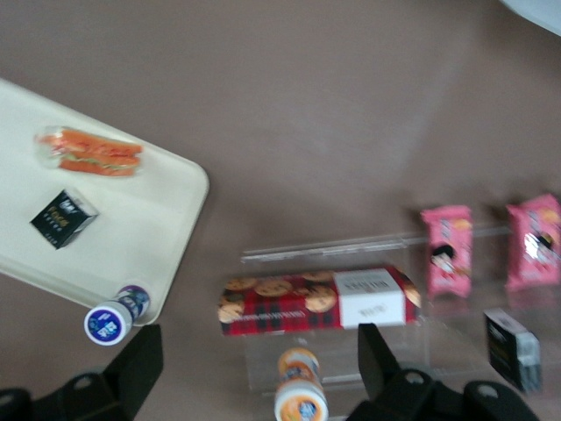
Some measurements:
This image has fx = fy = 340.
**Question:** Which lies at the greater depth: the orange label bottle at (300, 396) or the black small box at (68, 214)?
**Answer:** The black small box.

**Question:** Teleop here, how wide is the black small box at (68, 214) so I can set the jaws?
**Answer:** 75mm.

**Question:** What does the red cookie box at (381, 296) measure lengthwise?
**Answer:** 235mm.

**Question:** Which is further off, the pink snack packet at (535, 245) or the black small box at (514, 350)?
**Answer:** The pink snack packet.

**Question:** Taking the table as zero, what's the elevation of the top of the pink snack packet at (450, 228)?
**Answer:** 67mm.

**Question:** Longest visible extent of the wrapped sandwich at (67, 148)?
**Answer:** 154mm.

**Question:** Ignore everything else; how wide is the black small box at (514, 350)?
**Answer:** 55mm.

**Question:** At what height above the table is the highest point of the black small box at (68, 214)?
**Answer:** 32mm.

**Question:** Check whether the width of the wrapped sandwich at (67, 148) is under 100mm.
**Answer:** Yep.

